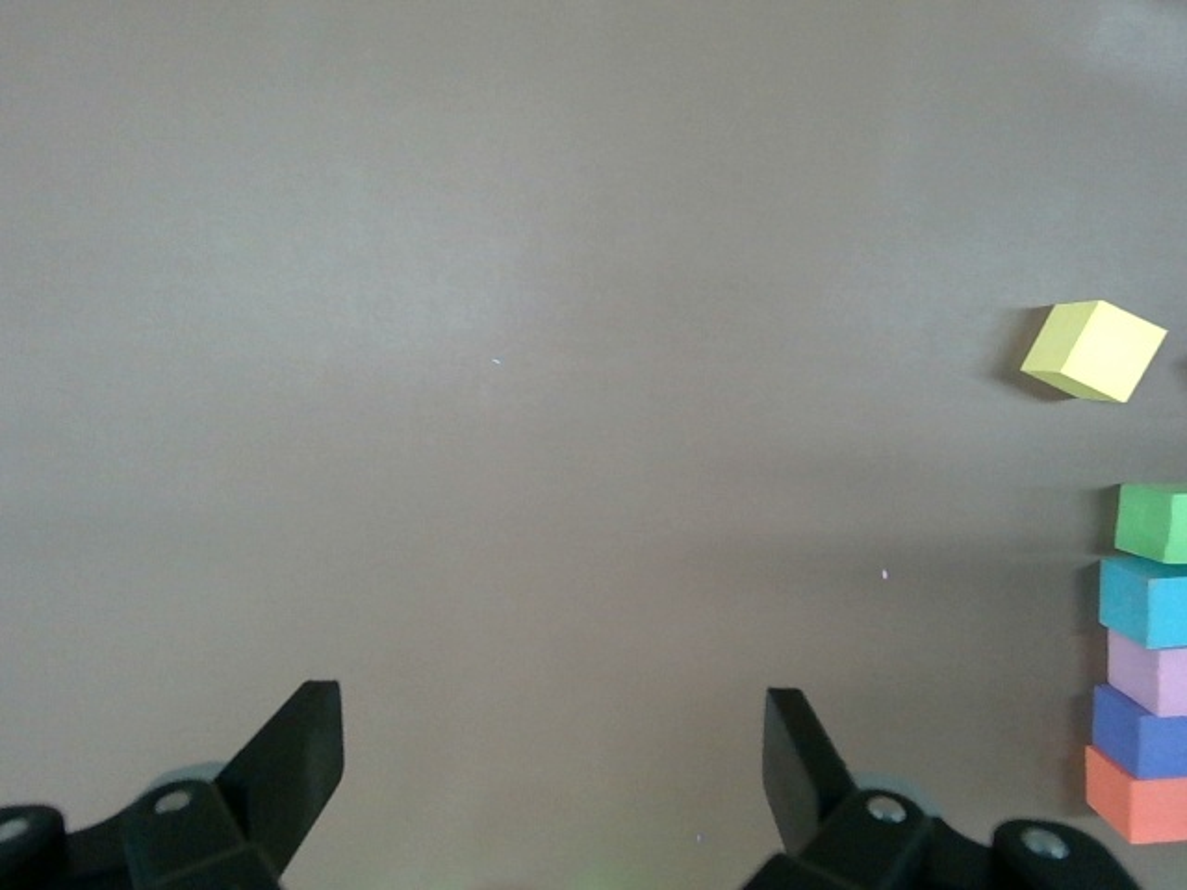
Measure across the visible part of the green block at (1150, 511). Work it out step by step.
Actual size ≈ 6.4 cm
Opposite edges: (1150, 484), (1150, 559)
Size in pixels = 559 - 484 = 75 px
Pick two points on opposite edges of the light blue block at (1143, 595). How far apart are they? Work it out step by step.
Actual size ≈ 7.4 cm
Opposite edges: (1143, 559), (1143, 646)
Size in pixels = 646 - 559 = 87 px
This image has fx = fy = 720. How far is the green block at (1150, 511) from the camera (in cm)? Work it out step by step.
Distance = focal length × actual size / size in pixels = 720 × 6.4 / 75 = 61.4 cm
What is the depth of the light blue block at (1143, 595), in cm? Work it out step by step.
Distance = focal length × actual size / size in pixels = 720 × 7.4 / 87 = 61.2 cm
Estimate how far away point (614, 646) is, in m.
0.672
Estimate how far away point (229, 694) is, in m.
0.686
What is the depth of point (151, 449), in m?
0.655
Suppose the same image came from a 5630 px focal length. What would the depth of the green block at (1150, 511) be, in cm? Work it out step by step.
Distance = focal length × actual size / size in pixels = 5630 × 6.4 / 75 = 480.4 cm
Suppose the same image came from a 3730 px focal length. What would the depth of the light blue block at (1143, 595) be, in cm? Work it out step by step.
Distance = focal length × actual size / size in pixels = 3730 × 7.4 / 87 = 317.3 cm
